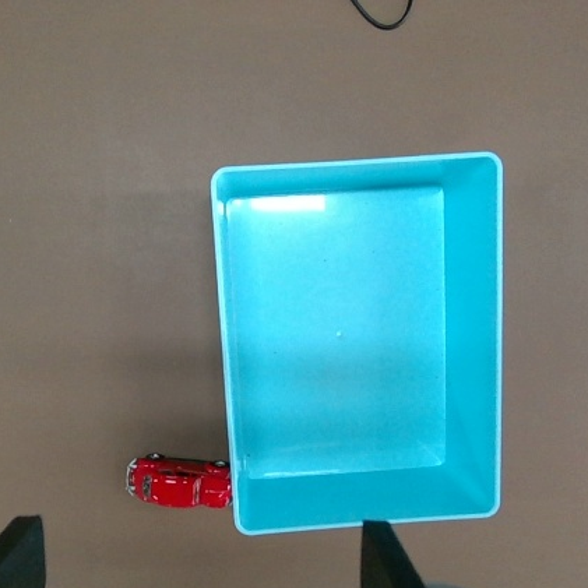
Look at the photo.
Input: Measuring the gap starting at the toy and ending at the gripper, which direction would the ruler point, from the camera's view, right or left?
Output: right
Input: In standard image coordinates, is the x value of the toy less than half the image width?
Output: yes
